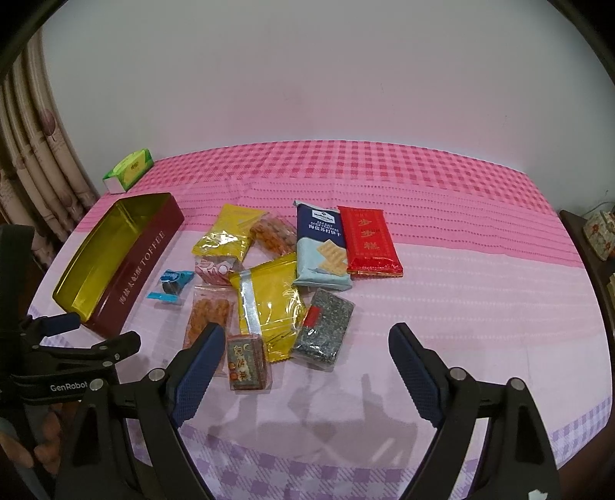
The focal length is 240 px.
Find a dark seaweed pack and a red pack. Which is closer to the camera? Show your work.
Dark seaweed pack: at (325, 333), depth ≈ 17.7 cm
Red pack: at (369, 240), depth ≈ 25.2 cm
Depths: 17.7 < 25.2
Closer to the camera: dark seaweed pack
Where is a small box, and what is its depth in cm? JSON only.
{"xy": [246, 362], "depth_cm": 16.9}
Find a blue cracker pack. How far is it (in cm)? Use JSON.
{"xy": [321, 246], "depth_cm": 23.9}
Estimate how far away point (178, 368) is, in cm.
6.9
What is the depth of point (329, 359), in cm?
16.9
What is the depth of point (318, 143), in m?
0.46
